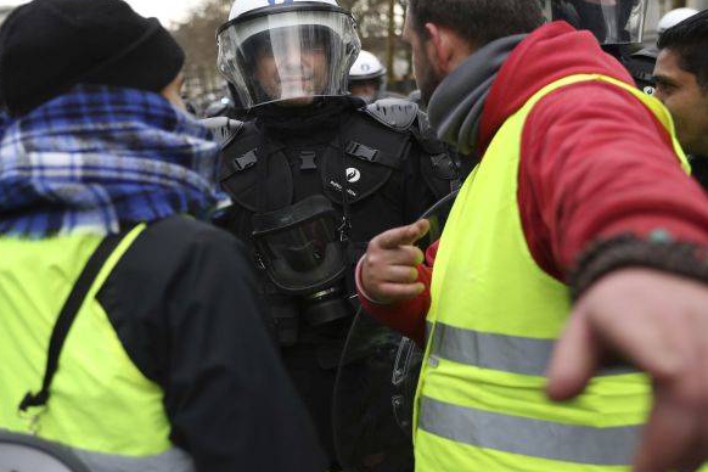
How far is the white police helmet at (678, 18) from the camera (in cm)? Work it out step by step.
Opposite edges: (657, 31), (696, 9)
True size ≈ 40.1 cm
Size in the image = √((696 − 657)² + (31 − 9)²) = 45 px
Focal length ≈ 830 px
Depth = focal length × true size ÷ size in the image = 830 × 40.1 ÷ 45 = 739.6 cm
